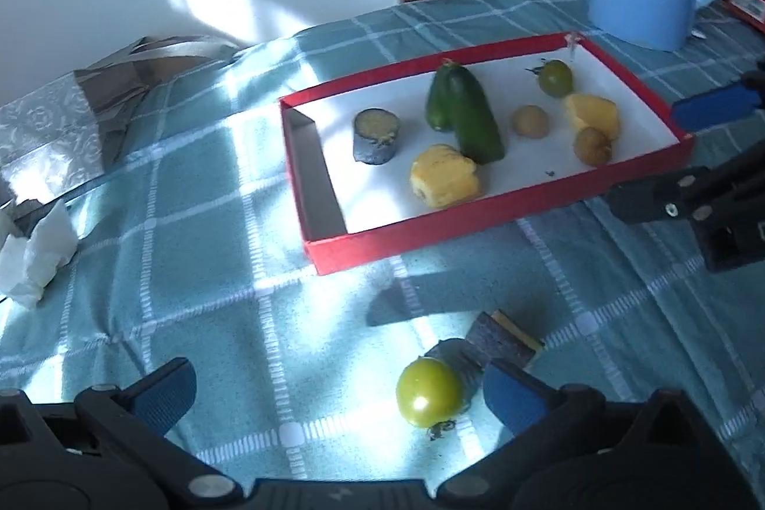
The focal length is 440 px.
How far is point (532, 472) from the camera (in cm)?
6.6
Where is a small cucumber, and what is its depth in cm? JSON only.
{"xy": [469, 109], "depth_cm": 28.5}
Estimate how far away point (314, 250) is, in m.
0.261
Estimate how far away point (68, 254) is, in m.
0.344
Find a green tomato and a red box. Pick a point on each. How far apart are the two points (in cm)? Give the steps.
Green tomato: at (430, 392), depth ≈ 19.5 cm
Red box: at (348, 250), depth ≈ 26.5 cm
Difference across the image ≈ 7.7 cm
Depth difference = 26.5 - 19.5 = 7.0 cm
Distance = sqrt(difference across the image^2 + depth difference^2) = sqrt(7.7^2 + 7.0^2) = 10.4 cm
